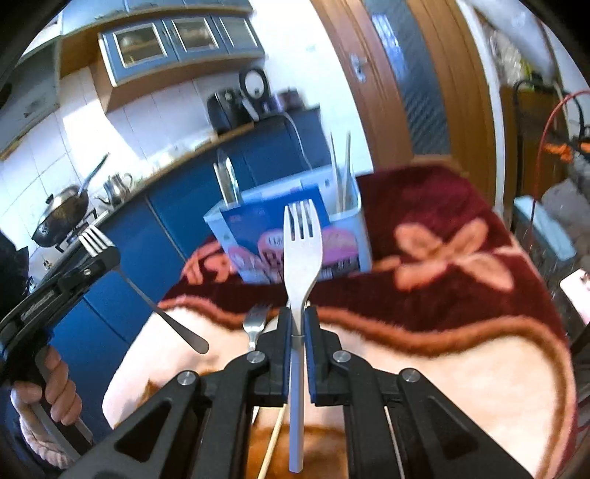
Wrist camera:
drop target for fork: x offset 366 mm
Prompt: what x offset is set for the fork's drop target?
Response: 366 mm

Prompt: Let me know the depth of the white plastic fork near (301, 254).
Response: 13.6 cm

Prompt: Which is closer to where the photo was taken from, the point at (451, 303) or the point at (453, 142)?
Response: the point at (451, 303)

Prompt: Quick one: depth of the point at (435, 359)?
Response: 14.4 cm

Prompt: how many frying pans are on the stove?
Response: There is one frying pan on the stove.

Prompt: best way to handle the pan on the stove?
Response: Lift it by its long handle and keep it level, treating the metal as possibly hot.

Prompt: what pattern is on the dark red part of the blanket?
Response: orange-pink flowers

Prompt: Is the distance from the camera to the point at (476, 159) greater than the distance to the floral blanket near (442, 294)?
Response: yes

